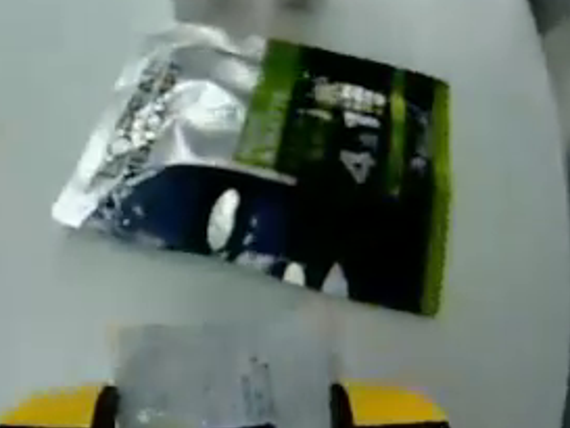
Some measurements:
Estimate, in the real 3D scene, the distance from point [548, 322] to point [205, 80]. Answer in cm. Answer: 19.1 centimeters
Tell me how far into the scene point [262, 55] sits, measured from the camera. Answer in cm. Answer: It's roughly 20.2 centimeters from the lens.
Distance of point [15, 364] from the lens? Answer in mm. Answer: I'd say 138 millimeters.
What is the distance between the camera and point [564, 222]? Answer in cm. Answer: It's 19.0 centimeters away.
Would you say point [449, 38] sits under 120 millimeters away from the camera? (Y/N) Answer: N
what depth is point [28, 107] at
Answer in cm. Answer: 18.3 centimeters.
